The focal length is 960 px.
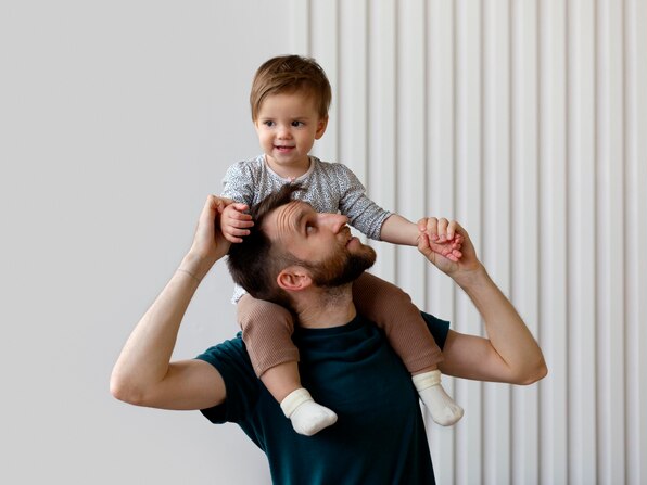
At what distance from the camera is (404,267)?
3.26m

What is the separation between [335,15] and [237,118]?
1.56 feet

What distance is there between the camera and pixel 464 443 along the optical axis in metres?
3.37

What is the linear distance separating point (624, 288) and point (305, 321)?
207 cm

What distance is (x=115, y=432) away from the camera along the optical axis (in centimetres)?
305

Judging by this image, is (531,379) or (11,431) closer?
(531,379)

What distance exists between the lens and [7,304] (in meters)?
2.92

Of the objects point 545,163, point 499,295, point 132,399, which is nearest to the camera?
point 132,399

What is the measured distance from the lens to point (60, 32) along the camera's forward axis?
3012 mm

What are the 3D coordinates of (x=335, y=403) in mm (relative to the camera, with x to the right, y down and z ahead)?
(23, 295, 1763)

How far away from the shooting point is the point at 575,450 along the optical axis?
11.6 ft

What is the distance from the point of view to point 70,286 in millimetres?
2990

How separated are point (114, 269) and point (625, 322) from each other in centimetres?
187

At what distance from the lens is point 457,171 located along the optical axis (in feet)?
11.0

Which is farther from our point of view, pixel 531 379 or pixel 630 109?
pixel 630 109

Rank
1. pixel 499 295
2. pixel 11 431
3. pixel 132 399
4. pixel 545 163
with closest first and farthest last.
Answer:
pixel 132 399
pixel 499 295
pixel 11 431
pixel 545 163

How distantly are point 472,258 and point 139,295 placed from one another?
1.43 meters

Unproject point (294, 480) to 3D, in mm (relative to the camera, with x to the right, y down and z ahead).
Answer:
(-52, 434, 1751)

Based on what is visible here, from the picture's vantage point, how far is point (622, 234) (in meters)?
3.52

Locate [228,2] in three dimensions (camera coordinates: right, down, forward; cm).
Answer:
(-31, -78, 313)

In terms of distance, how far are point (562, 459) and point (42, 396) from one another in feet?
6.04

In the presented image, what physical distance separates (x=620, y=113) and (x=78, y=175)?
193 cm

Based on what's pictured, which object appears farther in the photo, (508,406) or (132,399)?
(508,406)
